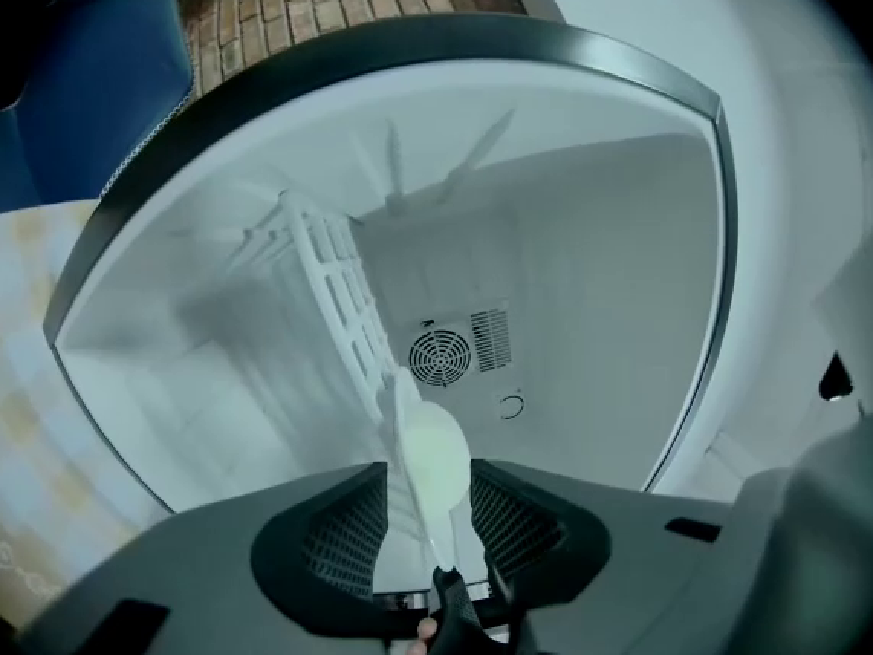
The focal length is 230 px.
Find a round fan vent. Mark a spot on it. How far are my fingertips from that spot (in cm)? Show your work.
Where the fingertips would meet: at (449, 459), depth ~ 11.0 cm
Round fan vent: at (439, 357), depth ~ 28.6 cm
Ahead = object depth - fingertip depth = 28.6 - 11.0 = 17.6 cm
Right of the fingertips ~ -0.1 cm
Down from the fingertips ~ -4.8 cm
Distance = sqrt(ahead**2 + right**2 + down**2) = sqrt(17.6**2 + (-0.1)**2 + (-4.8)**2) = 18.2 cm
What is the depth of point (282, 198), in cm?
7.3
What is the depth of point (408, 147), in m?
0.071
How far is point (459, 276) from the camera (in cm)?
25.6
